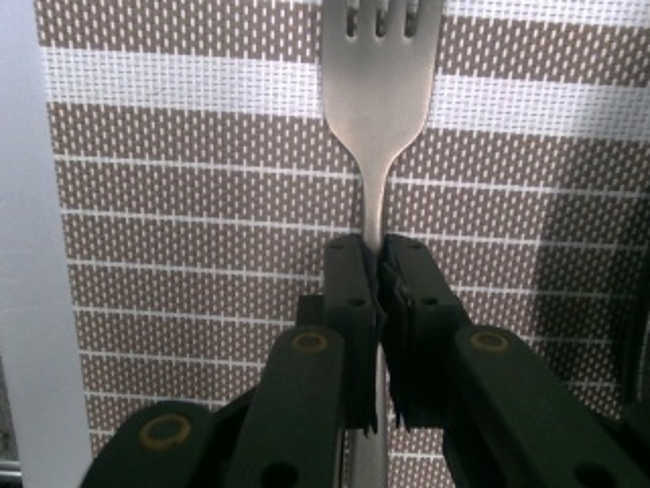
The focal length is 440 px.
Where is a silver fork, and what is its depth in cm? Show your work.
Location: (378, 55)
Edges: (328, 123), (421, 127)
Size in the image = sqrt((421 - 328)**2 + (127 - 123)**2) = 93 px
Physical size ~ 2.1 cm
Depth = focal length * physical size / size in the image = 440 * 2.1 / 93 = 9.9 cm
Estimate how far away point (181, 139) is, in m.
0.101
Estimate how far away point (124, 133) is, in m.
0.100
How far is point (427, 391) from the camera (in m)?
0.076
